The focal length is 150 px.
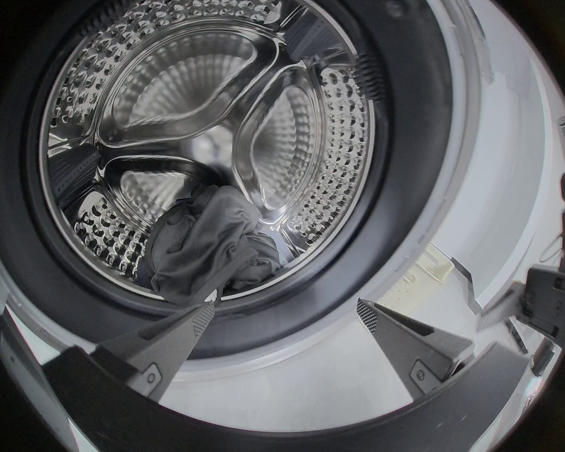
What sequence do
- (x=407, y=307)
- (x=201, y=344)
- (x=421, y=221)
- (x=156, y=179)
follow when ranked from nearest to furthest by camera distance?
(x=421, y=221) → (x=201, y=344) → (x=156, y=179) → (x=407, y=307)

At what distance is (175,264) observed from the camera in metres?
0.154

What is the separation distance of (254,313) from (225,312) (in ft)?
0.113

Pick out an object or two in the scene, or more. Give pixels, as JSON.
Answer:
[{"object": "door seal", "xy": [412, 118]}]

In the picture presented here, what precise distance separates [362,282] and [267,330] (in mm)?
113

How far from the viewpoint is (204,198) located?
212 mm

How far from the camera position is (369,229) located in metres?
0.141

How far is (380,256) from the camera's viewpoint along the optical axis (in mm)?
127

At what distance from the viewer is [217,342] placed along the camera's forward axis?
126 millimetres

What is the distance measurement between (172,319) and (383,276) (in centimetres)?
16.8

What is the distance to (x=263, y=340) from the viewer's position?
0.138m

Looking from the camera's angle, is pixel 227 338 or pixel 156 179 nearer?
pixel 227 338

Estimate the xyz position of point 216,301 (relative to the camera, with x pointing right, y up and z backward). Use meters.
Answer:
(-0.075, -0.088, -0.157)

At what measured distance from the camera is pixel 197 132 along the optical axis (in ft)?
0.715

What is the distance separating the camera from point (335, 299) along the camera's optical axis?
15.1cm

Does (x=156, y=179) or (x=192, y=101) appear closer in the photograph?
(x=192, y=101)

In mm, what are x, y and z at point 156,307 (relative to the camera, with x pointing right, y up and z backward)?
(-130, -85, -119)

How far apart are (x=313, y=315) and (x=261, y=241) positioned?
0.131 m
